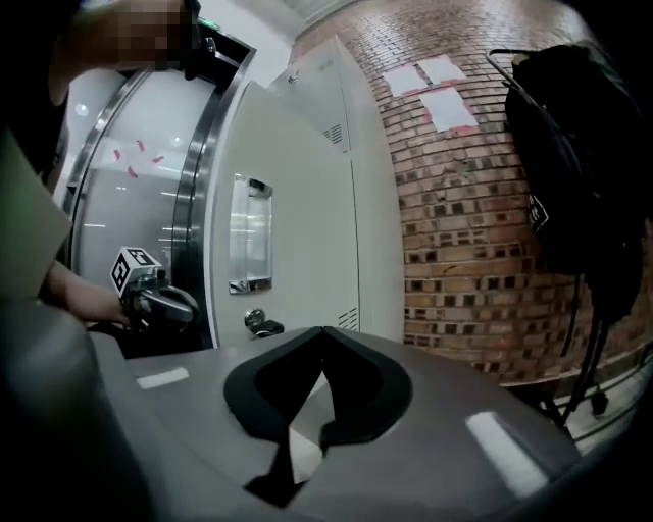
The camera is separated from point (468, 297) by 0.568 m.
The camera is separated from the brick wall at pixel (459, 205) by 0.597 m.
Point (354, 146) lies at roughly 0.348 m from the camera.
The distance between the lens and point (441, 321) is 0.638 m.
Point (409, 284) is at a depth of 0.744 m.
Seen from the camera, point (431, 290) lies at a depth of 0.680 m.
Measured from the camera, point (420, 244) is 0.716 m away.
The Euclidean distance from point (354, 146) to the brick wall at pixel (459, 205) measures 0.631 m.
